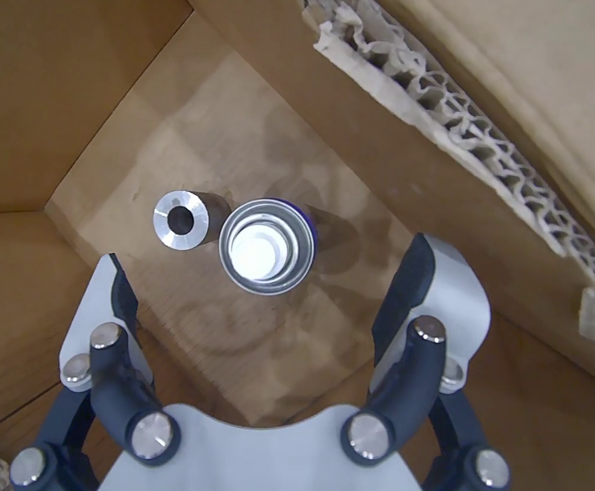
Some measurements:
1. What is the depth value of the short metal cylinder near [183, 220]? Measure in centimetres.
18.6 centimetres
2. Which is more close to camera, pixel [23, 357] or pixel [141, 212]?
pixel [23, 357]
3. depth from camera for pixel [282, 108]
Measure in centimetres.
20.7 centimetres
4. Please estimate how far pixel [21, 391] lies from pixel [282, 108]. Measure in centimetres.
23.8 centimetres
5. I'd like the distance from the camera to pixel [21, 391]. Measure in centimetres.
15.2 centimetres
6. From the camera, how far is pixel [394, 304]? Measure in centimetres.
9.6 centimetres
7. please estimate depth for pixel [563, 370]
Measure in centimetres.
11.9 centimetres
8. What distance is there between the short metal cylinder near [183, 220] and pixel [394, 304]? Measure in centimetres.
14.3 centimetres
